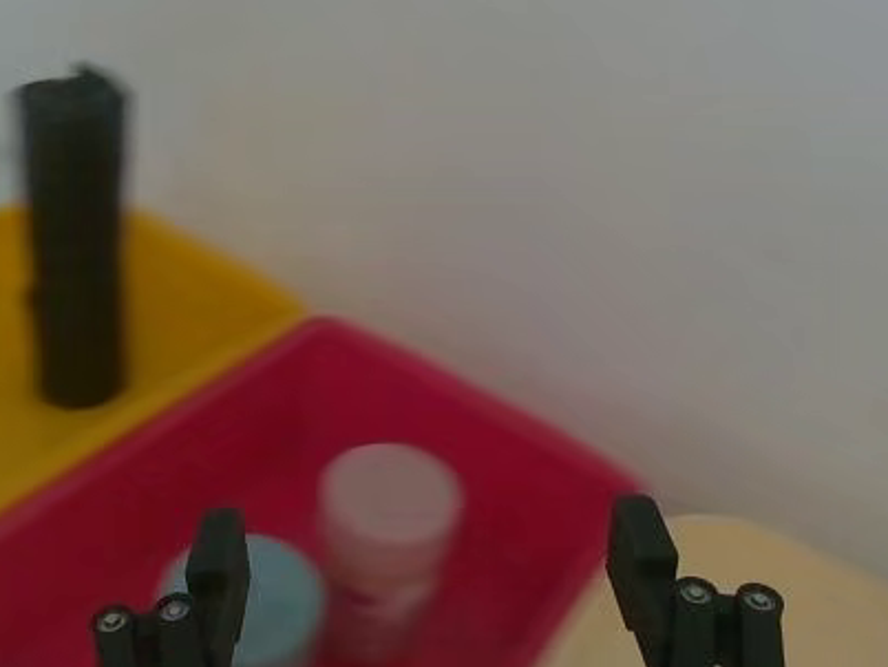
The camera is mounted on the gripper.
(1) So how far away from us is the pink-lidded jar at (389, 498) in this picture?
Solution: 32.9 cm.
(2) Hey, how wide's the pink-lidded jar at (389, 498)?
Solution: 4.5 cm.
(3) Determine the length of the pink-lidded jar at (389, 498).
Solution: 8.9 cm.
